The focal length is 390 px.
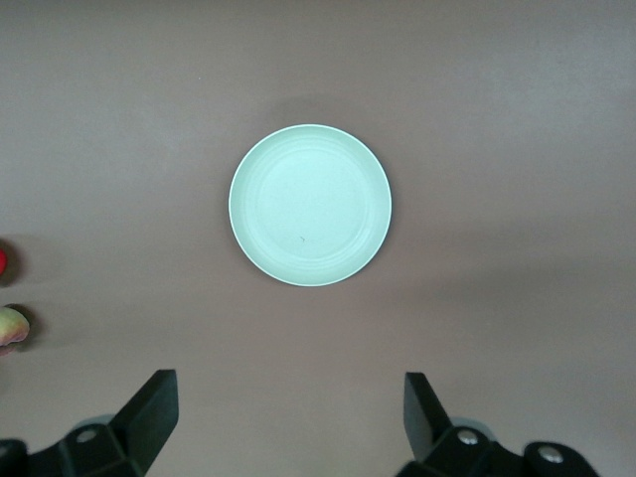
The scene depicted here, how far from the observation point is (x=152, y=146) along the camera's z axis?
1.795 feet

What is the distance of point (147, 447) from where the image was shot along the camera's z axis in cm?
12.3

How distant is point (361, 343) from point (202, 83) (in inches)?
17.36

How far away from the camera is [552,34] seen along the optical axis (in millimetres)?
513

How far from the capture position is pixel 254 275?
57.5 cm

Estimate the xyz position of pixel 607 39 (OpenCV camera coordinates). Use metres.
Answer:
(0.386, -0.270, 0.513)

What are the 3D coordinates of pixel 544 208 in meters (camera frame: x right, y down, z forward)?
(0.322, -0.046, 0.550)

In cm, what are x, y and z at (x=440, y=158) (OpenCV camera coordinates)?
(17.0, -11.5, 54.2)

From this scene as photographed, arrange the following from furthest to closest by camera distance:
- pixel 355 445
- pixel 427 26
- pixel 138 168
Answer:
pixel 355 445 → pixel 138 168 → pixel 427 26

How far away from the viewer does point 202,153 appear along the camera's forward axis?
547mm

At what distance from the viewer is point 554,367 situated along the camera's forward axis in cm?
58.5

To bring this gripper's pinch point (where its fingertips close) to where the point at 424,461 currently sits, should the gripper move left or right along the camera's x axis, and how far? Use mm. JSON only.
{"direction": "right", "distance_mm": 37}

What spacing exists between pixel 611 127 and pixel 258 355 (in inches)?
23.85

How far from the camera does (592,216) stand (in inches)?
21.66

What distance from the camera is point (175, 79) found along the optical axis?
0.531 metres

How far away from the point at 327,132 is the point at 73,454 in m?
0.478

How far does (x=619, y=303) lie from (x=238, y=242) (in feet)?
1.866

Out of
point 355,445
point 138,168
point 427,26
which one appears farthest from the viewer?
point 355,445

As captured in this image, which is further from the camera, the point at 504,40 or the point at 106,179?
the point at 106,179

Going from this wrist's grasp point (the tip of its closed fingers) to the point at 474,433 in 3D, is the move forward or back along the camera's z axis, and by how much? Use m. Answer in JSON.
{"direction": "back", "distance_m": 0.060}

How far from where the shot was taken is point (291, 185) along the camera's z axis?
54.9 centimetres

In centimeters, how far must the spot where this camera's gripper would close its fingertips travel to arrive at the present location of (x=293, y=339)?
43.6

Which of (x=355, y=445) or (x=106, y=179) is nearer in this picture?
(x=106, y=179)

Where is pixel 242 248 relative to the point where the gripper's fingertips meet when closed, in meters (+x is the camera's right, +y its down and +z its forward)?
(-0.098, -0.047, 0.378)

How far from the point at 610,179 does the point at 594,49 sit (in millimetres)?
179

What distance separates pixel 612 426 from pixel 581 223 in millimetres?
332
